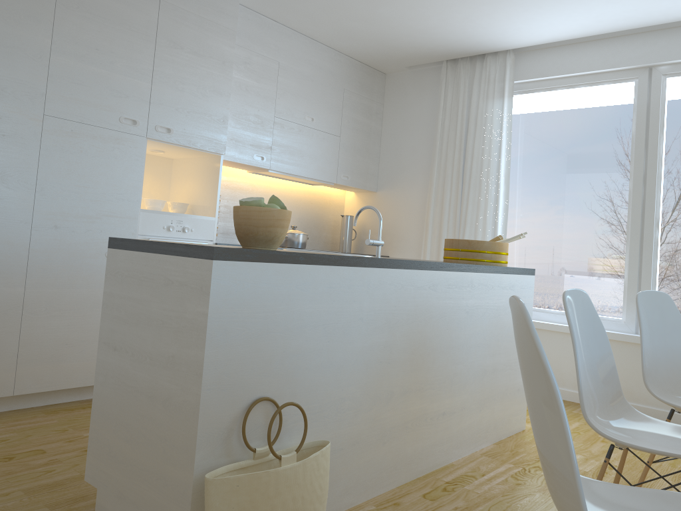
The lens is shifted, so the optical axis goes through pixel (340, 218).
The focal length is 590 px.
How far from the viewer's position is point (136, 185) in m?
3.49

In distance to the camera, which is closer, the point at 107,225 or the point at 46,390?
the point at 46,390

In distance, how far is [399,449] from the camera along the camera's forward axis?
8.10ft

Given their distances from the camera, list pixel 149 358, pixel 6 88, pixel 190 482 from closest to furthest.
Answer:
pixel 190 482
pixel 149 358
pixel 6 88

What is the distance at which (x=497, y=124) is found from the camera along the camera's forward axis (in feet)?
15.9

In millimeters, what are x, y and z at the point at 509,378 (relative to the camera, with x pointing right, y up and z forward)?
(943, -897, 3291)

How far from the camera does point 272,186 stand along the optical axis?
5.13 meters

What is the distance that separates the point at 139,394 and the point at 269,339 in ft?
1.48

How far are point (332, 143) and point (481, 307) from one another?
99.1 inches

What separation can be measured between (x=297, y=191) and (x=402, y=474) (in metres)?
3.24

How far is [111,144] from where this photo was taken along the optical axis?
336 cm

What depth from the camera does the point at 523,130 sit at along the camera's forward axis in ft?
15.9

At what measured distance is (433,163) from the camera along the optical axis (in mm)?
5179

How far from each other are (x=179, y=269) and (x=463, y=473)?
1700 mm

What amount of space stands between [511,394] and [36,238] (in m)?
2.71

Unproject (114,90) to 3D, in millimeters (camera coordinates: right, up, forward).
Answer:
(-1295, 729, 3367)

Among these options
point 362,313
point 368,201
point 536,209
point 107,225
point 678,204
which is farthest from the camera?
point 368,201

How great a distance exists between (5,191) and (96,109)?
664mm

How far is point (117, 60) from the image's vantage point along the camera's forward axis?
11.1 feet

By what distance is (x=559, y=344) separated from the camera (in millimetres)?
4412

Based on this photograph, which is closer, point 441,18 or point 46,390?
point 46,390

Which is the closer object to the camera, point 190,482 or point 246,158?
point 190,482

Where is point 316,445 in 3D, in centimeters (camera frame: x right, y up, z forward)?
(-8, -77, 199)
